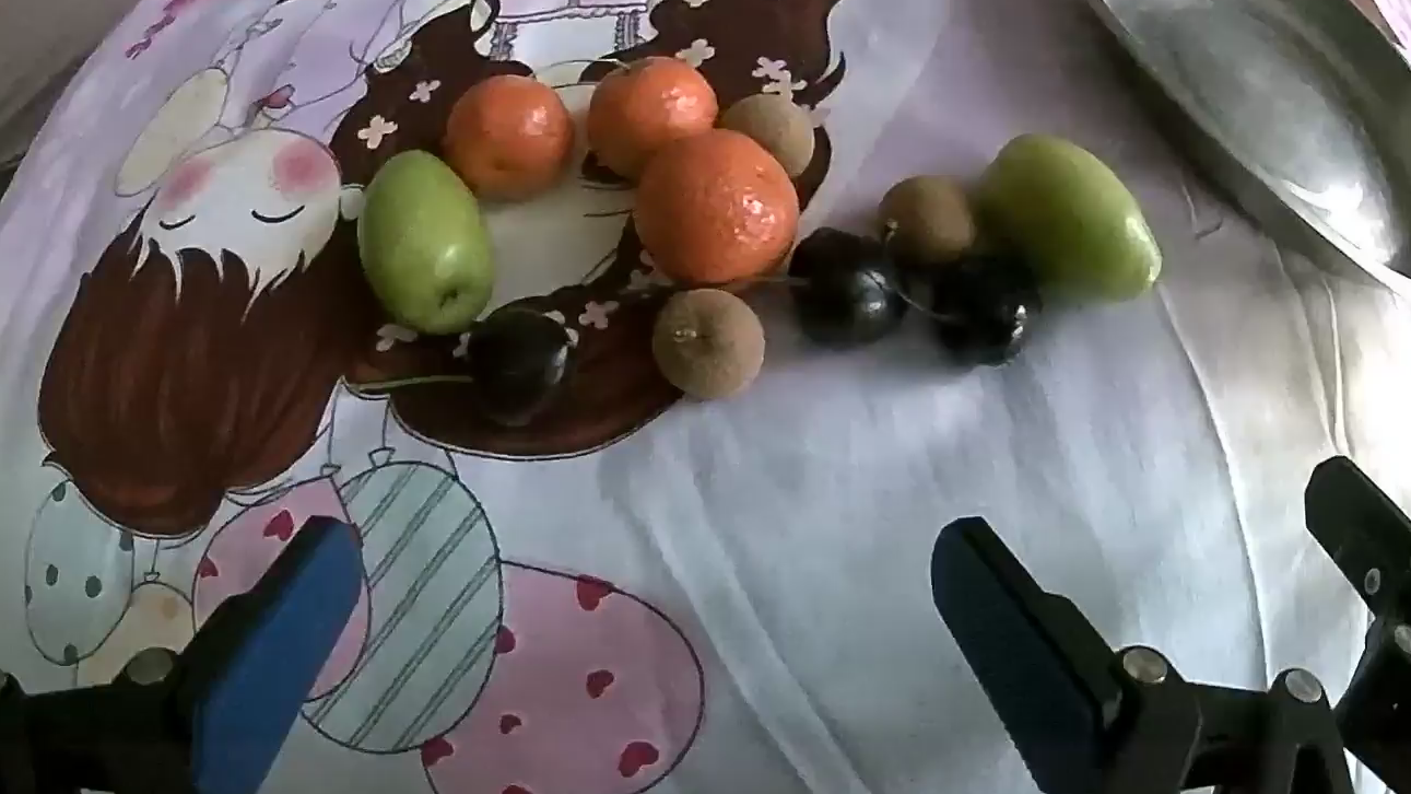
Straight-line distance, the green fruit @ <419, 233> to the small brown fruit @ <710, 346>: 8 centimetres.
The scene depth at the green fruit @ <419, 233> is 17 centimetres.
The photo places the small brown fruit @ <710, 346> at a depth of 15 centimetres.
